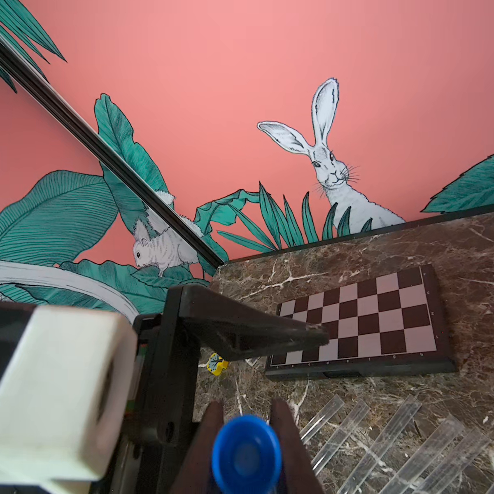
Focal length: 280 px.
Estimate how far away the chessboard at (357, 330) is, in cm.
43.2
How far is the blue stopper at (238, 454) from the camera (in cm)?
6.5
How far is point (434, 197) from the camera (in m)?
0.496
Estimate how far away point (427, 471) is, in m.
0.297
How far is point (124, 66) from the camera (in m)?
0.587
